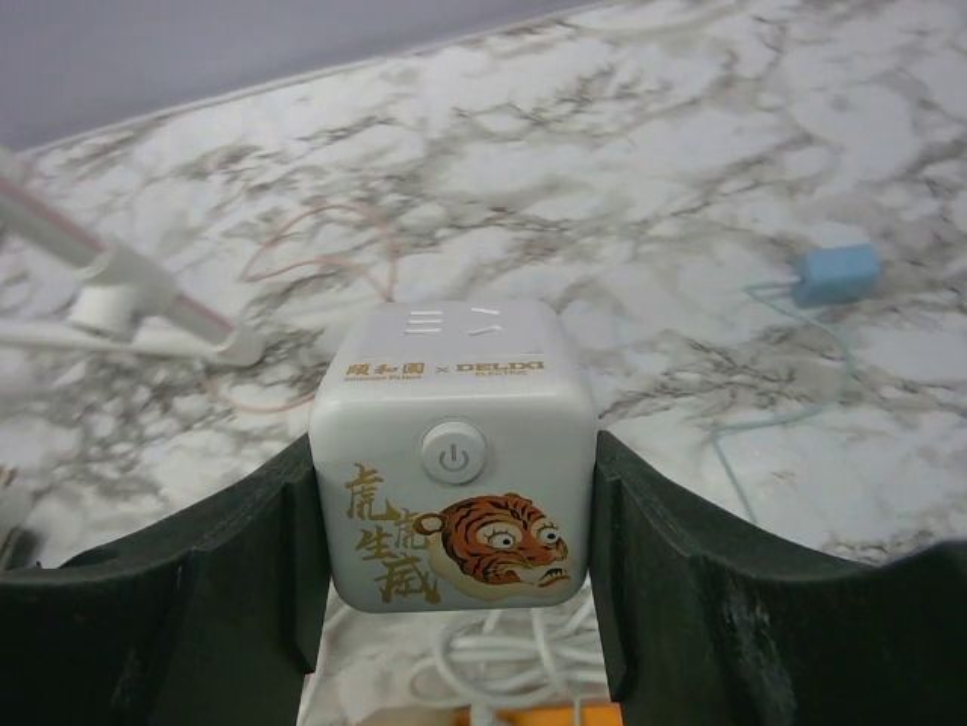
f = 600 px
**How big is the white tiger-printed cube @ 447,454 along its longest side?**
8 cm.

